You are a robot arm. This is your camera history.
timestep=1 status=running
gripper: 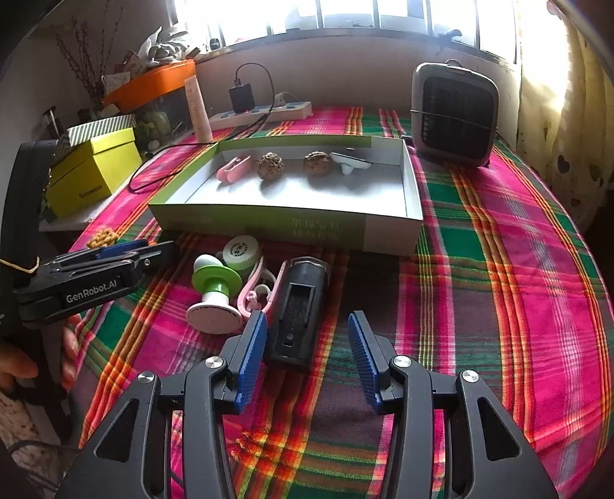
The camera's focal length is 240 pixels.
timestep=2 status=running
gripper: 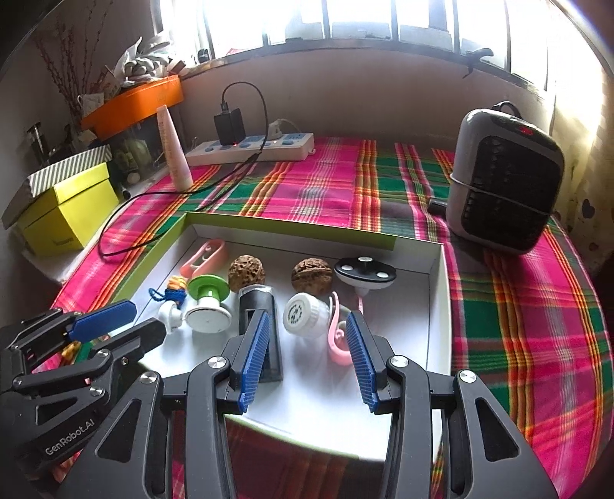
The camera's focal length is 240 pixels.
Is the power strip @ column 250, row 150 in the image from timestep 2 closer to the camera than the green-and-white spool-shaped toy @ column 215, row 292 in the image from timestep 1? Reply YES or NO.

NO

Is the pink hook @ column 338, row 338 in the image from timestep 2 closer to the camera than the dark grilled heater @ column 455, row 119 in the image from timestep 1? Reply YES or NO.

YES

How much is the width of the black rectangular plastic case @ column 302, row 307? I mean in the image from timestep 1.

0.02 meters

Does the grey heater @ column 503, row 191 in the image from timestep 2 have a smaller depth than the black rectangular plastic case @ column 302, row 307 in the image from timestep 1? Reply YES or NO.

NO

